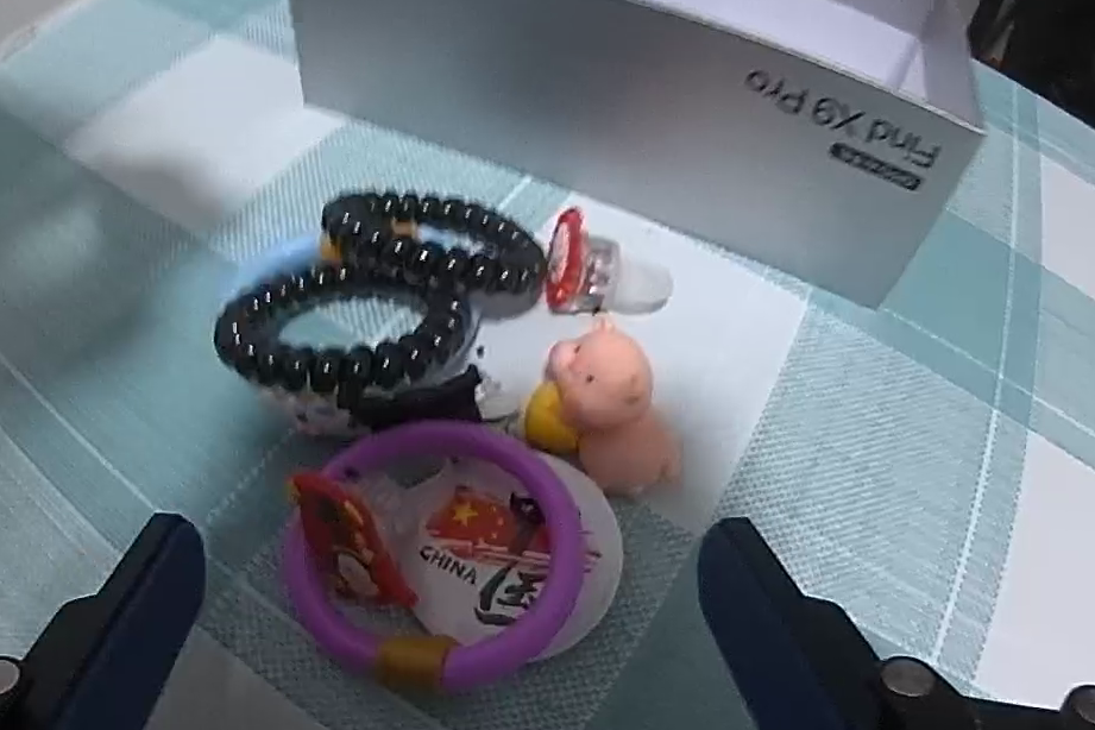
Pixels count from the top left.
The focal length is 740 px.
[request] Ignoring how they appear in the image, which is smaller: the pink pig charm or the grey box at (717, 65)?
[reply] The pink pig charm
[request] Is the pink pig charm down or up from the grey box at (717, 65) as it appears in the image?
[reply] Down
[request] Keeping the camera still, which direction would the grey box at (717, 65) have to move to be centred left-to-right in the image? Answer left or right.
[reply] Left
